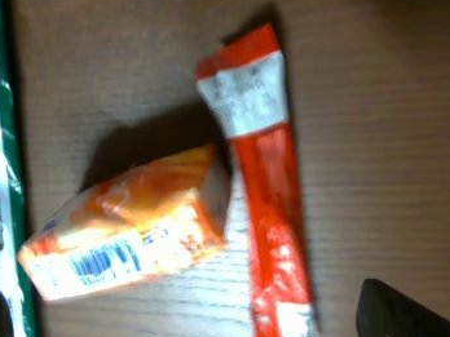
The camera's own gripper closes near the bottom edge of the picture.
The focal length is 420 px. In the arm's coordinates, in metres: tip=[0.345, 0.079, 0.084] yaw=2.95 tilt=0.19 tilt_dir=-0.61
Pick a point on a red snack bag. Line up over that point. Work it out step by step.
Red snack bag: pixel (239, 76)
Going straight down, the gripper lands at: (197, 234)
Error right in the picture: about 0.009 m
Error up in the picture: about 0.044 m
Picture right, in the arm's axes = (cos(yaw), sin(yaw)) = (cos(2.95), sin(2.95)) = (-0.982, 0.190)
Picture up, in the arm's axes = (-sin(yaw), cos(yaw)) = (-0.190, -0.982)
Move = error right * picture right + error up * picture up = 0.009 * (-0.982, 0.190) + 0.044 * (-0.190, -0.982) = (-0.017, -0.041) m
Goal = tip + move = (0.345, 0.079) + (-0.017, -0.041) = (0.328, 0.038) m
Distance to move = sqrt((-0.017)^2 + (-0.041)^2) = 0.044 m
Lined up already (within 0.02 m)? 0.044 >= 0.02, so no
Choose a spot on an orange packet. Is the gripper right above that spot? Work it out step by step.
Orange packet: pixel (136, 229)
Going straight down, the gripper lands at: (197, 234)
Error right in the picture: about -0.021 m
Error up in the picture: about -0.001 m
Picture right, in the arm's axes = (cos(yaw), sin(yaw)) = (cos(2.95), sin(2.95)) = (-0.982, 0.190)
Picture up, in the arm's axes = (-sin(yaw), cos(yaw)) = (-0.190, -0.982)
Move = error right * picture right + error up * picture up = -0.021 * (-0.982, 0.190) + (-0.001) * (-0.190, -0.982) = (0.021, -0.003) m
Goal = tip + move = (0.345, 0.079) + (0.021, -0.003) = (0.366, 0.076) m
Distance to move = sqrt(0.021^2 + (-0.003)^2) = 0.021 m
Lined up (within 0.02 m)? 0.021 >= 0.02, so no
